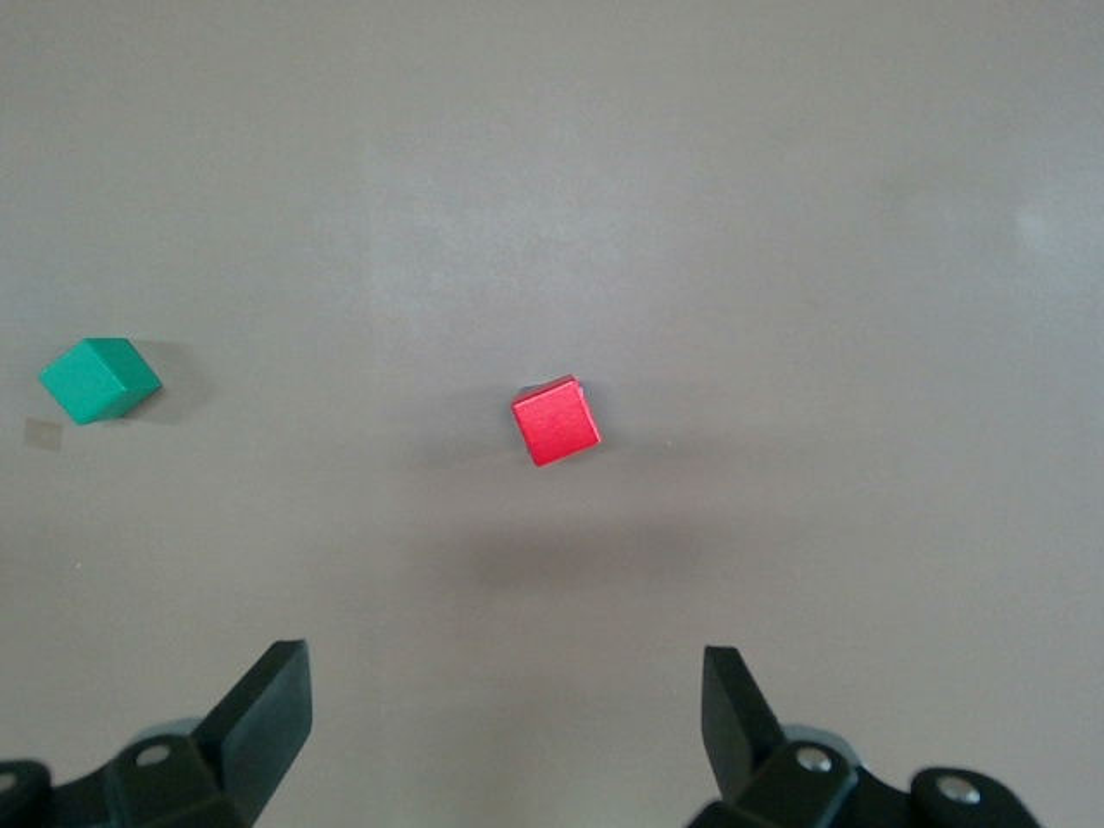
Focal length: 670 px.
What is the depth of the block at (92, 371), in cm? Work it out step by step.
Real size ≈ 6.2 cm
Edge pixels: (74, 346), (124, 413)
Size in the image = √((124 - 74)² + (413 - 346)²) = 84 px
Depth = focal length · real size / size in the image = 670 · 6.2 / 84 = 49.5 cm
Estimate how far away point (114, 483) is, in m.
0.566
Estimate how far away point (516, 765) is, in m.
0.610
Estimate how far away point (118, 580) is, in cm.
57.7
